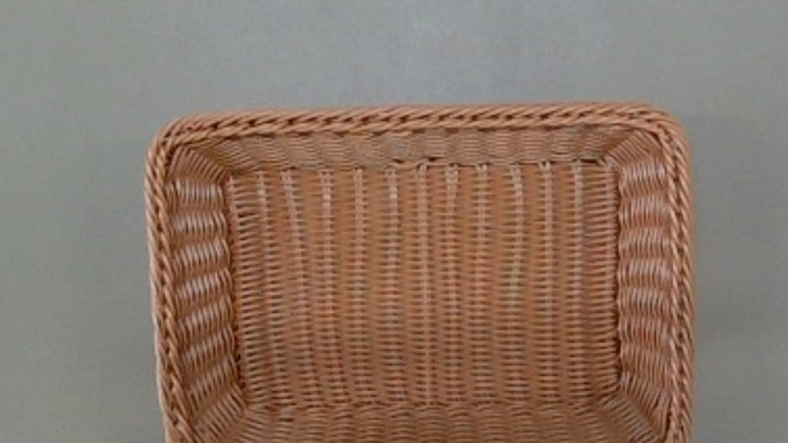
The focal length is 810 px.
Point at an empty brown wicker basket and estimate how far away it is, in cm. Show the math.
Location: (423, 120)
Edges: (152, 304), (691, 288)
Apparent size = √((691 - 152)² + (304 - 288)²) = 539 px
Physical size ≈ 34.3 cm
Distance = focal length × physical size / apparent size = 810 × 34.3 / 539 = 51.5 cm
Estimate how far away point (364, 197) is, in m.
0.565
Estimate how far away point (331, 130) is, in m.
0.508
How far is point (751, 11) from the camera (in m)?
0.559
